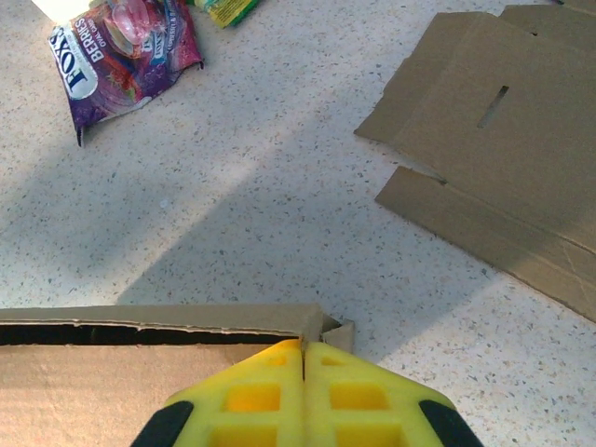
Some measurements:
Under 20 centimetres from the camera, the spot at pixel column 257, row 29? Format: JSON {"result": false}
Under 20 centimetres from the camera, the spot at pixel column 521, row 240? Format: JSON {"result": false}
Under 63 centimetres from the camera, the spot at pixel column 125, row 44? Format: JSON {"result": true}
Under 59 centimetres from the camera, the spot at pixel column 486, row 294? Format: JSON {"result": true}
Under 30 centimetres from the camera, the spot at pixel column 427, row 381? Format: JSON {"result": true}
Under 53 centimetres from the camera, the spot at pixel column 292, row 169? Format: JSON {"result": true}
